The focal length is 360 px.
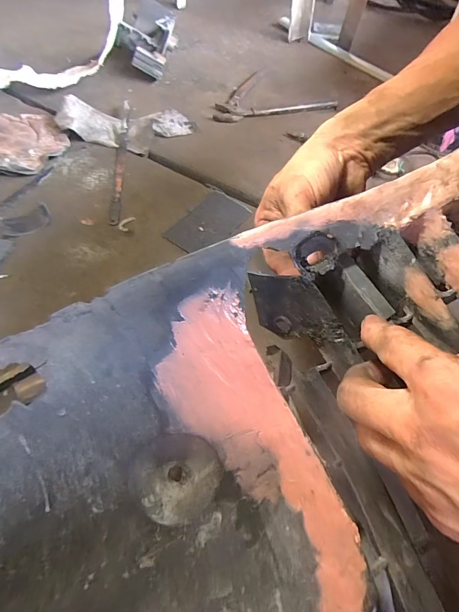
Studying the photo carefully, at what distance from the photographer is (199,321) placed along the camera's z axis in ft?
0.776

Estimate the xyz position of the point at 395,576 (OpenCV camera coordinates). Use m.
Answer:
(0.095, 0.153, 0.205)

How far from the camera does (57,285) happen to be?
42.3 cm

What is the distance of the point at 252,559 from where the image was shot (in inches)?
9.35

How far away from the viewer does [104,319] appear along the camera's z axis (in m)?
0.228

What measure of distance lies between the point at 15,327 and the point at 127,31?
60.0 centimetres

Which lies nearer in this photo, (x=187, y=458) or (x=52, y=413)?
(x=52, y=413)

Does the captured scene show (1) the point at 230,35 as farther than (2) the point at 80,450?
Yes

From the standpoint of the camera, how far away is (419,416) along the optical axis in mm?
144

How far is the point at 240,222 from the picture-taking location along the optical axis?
48.3 centimetres

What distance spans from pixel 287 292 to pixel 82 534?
8.58 inches

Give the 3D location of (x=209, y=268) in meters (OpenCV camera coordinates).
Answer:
(-0.012, -0.024, 0.224)

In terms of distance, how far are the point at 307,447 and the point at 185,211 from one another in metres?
0.361

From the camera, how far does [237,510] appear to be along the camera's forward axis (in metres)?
0.247

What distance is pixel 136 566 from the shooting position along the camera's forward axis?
0.829ft

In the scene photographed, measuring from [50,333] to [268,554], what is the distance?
0.195 meters

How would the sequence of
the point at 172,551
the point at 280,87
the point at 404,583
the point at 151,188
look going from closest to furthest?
the point at 404,583, the point at 172,551, the point at 151,188, the point at 280,87

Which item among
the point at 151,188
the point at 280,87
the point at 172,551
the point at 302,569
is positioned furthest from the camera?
the point at 280,87

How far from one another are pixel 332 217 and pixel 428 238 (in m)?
0.059

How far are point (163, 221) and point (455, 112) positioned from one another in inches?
13.70

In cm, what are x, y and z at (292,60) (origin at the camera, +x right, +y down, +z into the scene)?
(15.0, -58.0, 80.5)

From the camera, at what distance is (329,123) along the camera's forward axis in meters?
0.269

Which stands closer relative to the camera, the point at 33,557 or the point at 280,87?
the point at 33,557
